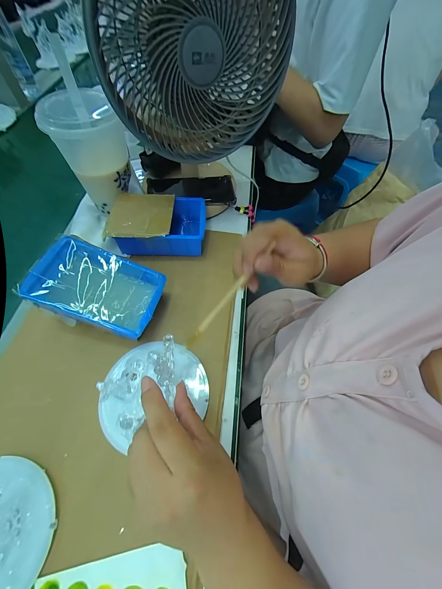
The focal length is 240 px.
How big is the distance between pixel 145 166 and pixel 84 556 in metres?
0.557

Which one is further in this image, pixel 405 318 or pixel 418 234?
pixel 418 234

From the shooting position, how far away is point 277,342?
15.74 inches

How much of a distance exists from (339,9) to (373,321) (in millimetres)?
556

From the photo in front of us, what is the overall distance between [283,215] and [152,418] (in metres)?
0.876

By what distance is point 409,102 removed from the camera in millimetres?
873

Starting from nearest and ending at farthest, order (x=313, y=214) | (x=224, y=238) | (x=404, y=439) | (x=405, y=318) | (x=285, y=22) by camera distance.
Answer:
(x=404, y=439)
(x=405, y=318)
(x=285, y=22)
(x=224, y=238)
(x=313, y=214)

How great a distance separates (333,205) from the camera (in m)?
1.603

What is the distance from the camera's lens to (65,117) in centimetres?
30.8

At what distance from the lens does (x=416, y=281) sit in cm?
19.6

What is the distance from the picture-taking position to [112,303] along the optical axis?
11.88 inches

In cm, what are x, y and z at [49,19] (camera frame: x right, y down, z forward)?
(-58.8, -94.4, 81.5)

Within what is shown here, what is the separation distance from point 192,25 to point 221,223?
0.257 m

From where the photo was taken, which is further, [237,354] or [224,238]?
[224,238]

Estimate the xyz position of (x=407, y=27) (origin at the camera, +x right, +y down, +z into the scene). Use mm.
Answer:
(558, -799, 709)

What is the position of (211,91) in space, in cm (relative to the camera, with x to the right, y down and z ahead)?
(-1.1, -24.8, 28.8)

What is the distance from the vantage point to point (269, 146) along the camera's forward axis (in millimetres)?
720

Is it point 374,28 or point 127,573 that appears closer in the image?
point 127,573

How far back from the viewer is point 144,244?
37.5 cm

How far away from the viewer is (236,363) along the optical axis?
329mm

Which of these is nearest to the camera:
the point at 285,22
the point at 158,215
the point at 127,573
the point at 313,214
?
the point at 127,573

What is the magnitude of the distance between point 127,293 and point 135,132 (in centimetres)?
19.9

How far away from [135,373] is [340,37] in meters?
0.650
